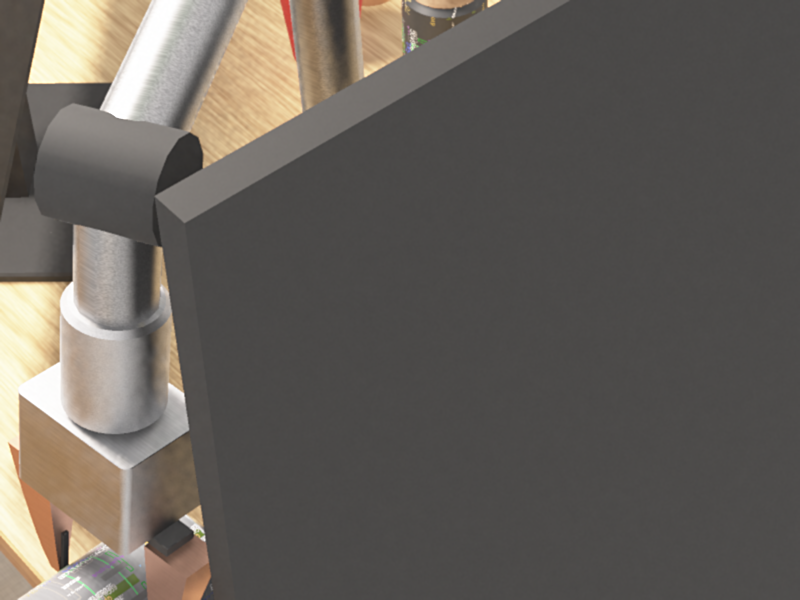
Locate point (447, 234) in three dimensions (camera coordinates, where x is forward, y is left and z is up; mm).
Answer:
(890, -22, 30)

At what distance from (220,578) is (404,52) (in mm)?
677

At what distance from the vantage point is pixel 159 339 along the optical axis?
89.9 cm

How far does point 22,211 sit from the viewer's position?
4.944ft

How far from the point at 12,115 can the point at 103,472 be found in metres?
0.554

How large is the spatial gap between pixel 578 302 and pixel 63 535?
0.971 feet

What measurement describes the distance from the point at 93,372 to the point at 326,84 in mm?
312

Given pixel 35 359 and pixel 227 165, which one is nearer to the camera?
pixel 227 165

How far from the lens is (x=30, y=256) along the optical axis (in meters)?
1.474

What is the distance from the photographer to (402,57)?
0.825m

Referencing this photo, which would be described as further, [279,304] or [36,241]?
[36,241]

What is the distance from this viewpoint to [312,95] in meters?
1.159

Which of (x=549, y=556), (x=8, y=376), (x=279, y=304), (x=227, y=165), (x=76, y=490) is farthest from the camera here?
(x=8, y=376)

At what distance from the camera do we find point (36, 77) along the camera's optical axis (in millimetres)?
1630

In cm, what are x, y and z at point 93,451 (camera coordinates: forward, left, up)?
(91.8, 14.4, -7.1)

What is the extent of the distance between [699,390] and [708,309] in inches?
2.90

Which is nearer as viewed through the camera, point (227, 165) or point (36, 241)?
point (227, 165)

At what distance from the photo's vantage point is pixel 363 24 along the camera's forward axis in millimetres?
1670

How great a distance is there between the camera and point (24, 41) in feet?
4.779

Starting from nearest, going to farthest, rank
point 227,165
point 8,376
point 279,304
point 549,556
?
point 227,165, point 279,304, point 549,556, point 8,376

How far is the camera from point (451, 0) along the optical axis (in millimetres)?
1472

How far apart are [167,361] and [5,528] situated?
442mm

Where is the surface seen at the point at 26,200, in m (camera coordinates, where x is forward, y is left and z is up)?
(1.515, 0.289, 0.077)
